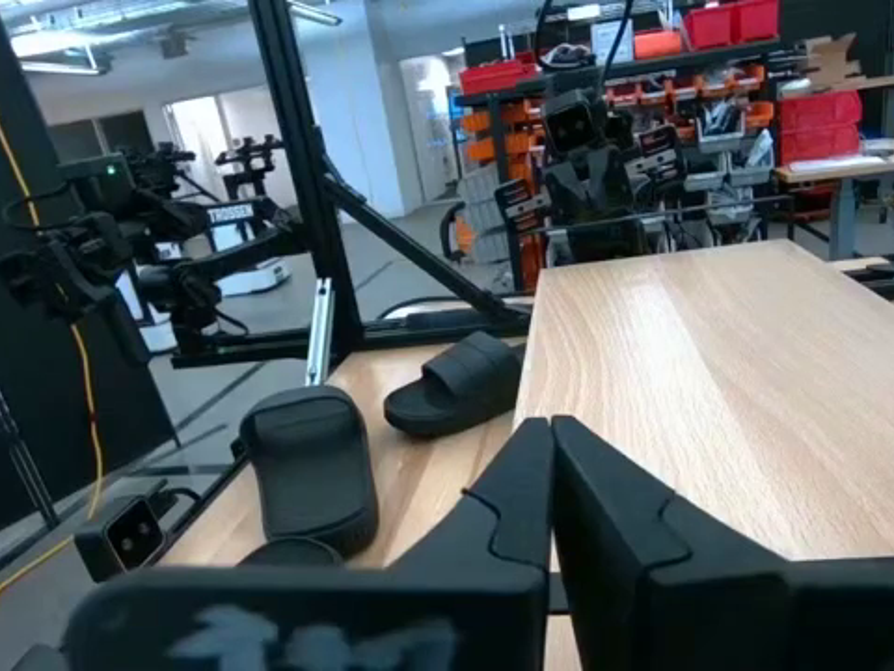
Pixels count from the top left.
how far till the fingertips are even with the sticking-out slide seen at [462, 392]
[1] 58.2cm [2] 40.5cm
2

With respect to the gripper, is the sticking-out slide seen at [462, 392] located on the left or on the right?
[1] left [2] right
1

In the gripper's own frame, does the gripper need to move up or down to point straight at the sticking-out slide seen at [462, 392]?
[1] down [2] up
1

